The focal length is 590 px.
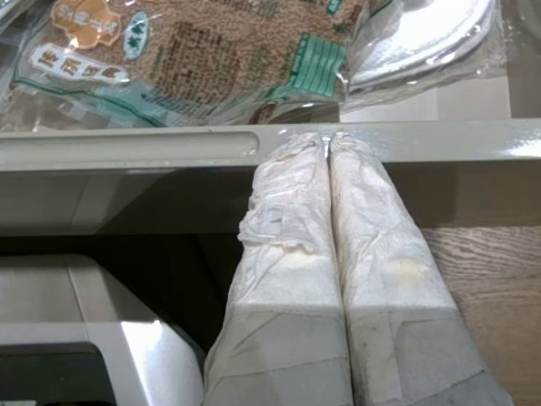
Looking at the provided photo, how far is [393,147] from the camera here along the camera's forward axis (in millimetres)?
246

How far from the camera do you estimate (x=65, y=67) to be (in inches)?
17.37

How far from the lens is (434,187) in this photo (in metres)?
0.287

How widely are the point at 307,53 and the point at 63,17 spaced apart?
0.648ft

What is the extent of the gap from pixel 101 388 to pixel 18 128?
266mm

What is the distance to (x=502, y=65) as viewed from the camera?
45.5cm

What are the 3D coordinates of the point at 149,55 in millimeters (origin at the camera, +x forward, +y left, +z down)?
(432, 90, -109)

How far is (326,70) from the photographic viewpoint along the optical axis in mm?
389

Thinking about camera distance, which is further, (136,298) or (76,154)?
(136,298)

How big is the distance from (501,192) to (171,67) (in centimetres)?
25.0

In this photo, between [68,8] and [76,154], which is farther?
[68,8]

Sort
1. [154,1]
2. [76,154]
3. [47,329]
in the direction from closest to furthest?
[76,154]
[154,1]
[47,329]

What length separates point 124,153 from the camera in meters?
0.252

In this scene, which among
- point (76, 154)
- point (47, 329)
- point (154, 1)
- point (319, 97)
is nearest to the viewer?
point (76, 154)

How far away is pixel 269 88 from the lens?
413 mm

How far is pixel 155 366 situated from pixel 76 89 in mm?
289

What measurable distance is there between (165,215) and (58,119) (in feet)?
0.598

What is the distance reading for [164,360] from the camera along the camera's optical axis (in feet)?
1.925

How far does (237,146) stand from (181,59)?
19.8cm

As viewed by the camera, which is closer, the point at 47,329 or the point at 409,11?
the point at 409,11

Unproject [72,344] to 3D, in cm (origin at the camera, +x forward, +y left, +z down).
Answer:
(58.3, 19.7, 14.0)

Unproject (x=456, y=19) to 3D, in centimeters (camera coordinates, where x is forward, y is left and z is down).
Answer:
(43.1, -13.9, -13.7)

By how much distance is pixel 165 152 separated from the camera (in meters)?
0.251
